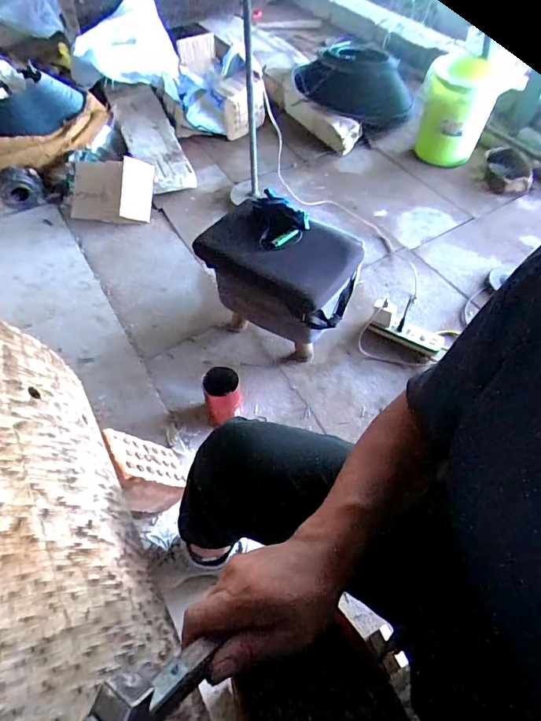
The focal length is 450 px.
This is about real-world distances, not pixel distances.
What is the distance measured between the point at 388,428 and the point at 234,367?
29.91 inches

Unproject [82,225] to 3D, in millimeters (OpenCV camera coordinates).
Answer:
(-624, -449, 1492)

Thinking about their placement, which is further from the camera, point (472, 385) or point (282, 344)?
point (282, 344)

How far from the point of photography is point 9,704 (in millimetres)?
277

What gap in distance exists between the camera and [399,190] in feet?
5.33

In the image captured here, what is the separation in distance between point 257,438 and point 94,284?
98.8cm

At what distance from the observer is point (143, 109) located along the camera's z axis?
1.80m

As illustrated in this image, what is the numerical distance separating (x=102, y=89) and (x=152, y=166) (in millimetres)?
671

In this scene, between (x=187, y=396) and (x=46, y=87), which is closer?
(x=187, y=396)

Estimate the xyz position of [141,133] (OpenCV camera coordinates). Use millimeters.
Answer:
(-493, -868, 1718)

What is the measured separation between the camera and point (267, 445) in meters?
0.59

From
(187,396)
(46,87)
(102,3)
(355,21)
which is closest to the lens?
(187,396)

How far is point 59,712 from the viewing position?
0.29 meters

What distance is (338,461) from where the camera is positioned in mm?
590

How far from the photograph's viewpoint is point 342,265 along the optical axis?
1.02 meters

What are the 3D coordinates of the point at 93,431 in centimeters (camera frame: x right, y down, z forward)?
(-22.8, 9.2, 58.3)

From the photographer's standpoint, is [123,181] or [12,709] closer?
[12,709]

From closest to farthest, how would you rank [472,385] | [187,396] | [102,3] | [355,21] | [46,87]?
[472,385] < [187,396] < [46,87] < [102,3] < [355,21]

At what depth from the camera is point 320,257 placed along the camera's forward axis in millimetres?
1037

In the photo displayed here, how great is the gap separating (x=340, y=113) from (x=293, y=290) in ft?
3.65

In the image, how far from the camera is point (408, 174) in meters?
1.70

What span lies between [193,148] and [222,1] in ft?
3.16

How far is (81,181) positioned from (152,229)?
11.42 inches
